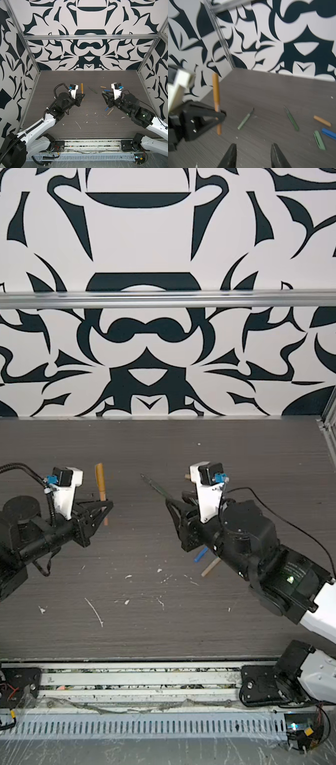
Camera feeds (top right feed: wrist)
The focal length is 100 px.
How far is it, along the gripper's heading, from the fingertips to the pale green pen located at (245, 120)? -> 0.305 metres
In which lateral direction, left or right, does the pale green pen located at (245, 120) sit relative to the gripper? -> Left
